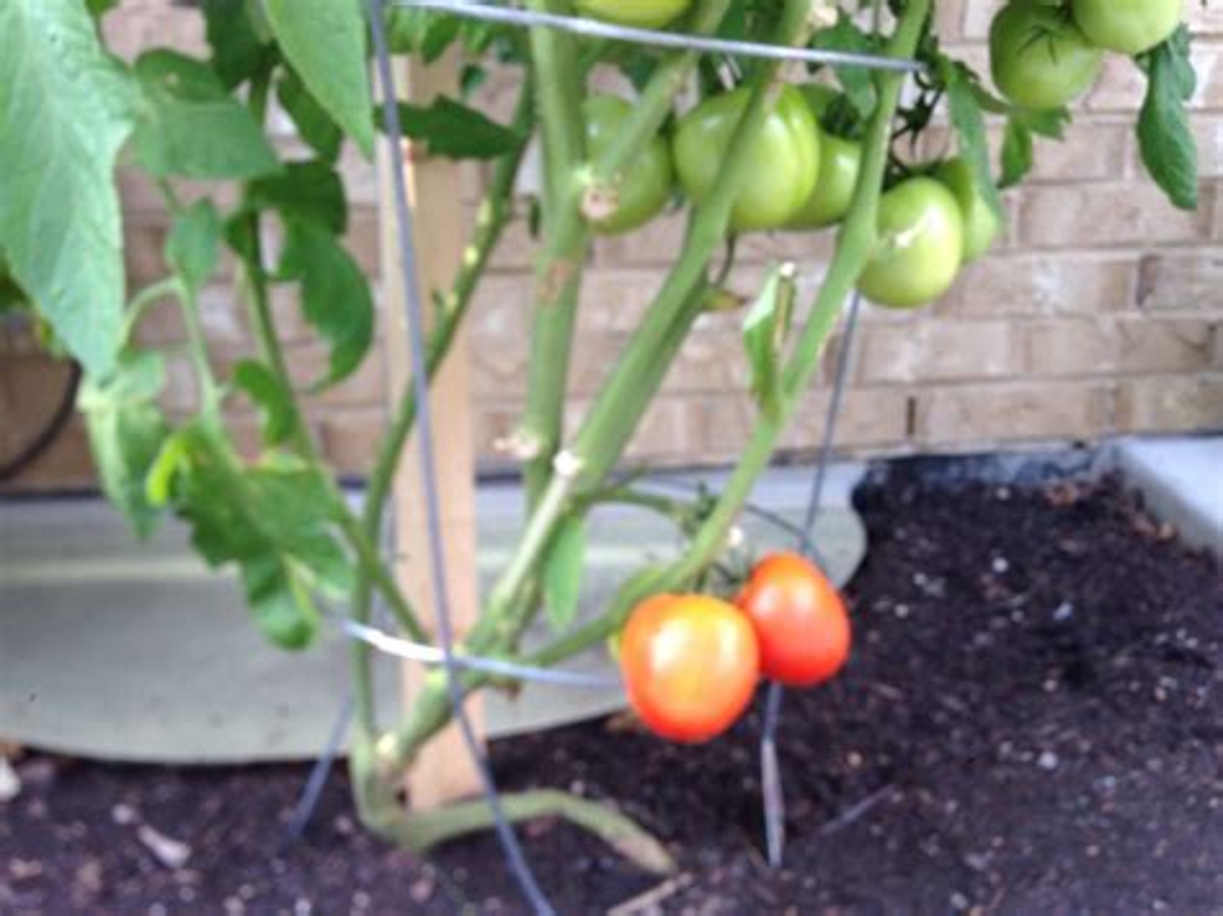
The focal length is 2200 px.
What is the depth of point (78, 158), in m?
0.80
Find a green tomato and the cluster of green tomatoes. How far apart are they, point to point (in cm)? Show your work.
Green tomato: at (767, 158), depth ≈ 97.3 cm
Cluster of green tomatoes: at (803, 187), depth ≈ 99.7 cm
Offset across the image ≈ 2.0 cm
Depth offset = 99.7 - 97.3 = 2.4 cm
Distance = √(offset across the image² + depth offset²) = √(2.0² + 2.4²) = 3.1 cm
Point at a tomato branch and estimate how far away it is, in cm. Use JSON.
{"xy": [439, 352], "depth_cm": 121.0}
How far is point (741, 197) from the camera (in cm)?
98.9
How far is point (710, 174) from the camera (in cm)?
100.9
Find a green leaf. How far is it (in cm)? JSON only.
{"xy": [264, 530], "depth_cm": 119.6}
